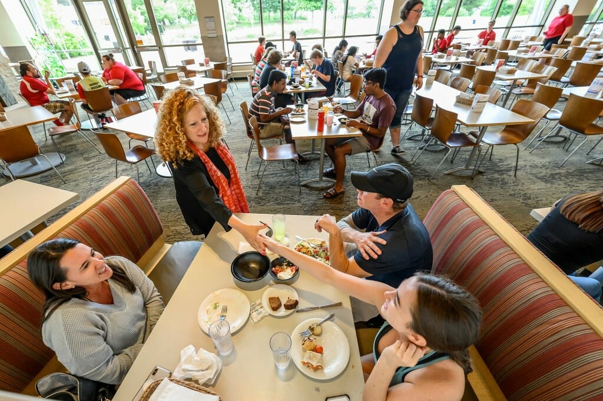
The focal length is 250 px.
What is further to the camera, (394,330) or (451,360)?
(394,330)

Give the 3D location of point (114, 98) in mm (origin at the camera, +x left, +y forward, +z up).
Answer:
(3806, 5098, 2074)

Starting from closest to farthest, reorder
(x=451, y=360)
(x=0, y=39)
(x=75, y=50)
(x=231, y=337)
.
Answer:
1. (x=451, y=360)
2. (x=231, y=337)
3. (x=0, y=39)
4. (x=75, y=50)

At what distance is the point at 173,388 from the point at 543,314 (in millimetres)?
1405

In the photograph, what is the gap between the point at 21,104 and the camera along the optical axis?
6340mm

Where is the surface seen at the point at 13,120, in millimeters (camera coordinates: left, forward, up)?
(4213, 3660, 1170)

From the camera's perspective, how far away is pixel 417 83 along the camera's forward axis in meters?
4.29

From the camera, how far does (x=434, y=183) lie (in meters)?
3.55

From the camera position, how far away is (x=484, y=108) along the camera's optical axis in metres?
3.58

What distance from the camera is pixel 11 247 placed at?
225 cm

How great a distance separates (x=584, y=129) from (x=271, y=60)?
4850 mm

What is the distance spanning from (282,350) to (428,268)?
87 cm

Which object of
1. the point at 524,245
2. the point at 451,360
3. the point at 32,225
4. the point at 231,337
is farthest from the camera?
the point at 32,225

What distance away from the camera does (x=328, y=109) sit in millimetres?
3508

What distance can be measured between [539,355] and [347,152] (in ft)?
8.70

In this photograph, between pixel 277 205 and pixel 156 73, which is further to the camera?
pixel 156 73

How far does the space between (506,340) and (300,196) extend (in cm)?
254

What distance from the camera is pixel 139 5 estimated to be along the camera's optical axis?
25.5 feet

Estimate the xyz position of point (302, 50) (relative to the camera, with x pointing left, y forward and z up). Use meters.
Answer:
(-0.03, 8.05, 4.81)

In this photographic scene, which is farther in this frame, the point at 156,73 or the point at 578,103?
the point at 156,73

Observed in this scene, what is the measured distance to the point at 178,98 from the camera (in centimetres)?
150

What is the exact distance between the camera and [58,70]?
7.86 metres

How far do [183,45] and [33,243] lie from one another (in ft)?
31.4
